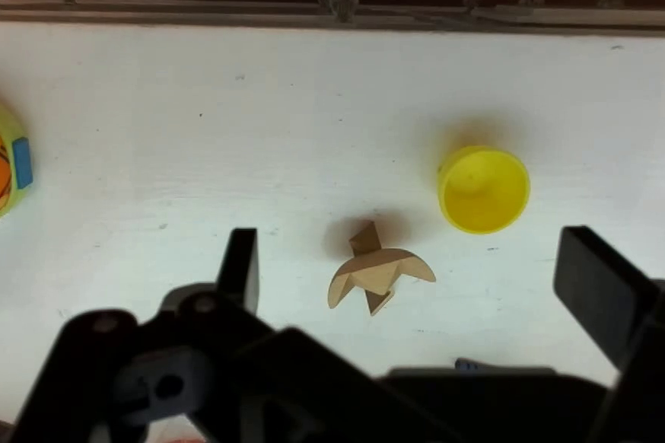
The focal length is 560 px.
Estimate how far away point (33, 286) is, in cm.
42.7
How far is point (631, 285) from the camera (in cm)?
12.6
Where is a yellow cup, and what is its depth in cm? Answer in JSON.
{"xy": [482, 175], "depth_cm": 37.2}
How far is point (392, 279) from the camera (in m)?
0.372
